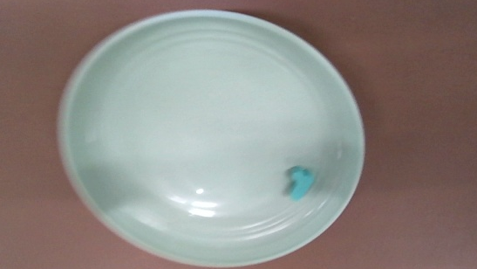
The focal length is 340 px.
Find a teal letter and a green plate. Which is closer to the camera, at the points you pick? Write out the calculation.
Teal letter: pixel (301, 182), depth ~ 25.1 cm
Green plate: pixel (108, 69), depth ~ 21.4 cm
Comparison: 21.4 < 25.1
Closer: green plate
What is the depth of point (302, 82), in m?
0.212
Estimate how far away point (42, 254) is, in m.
0.333
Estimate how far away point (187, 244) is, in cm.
28.9
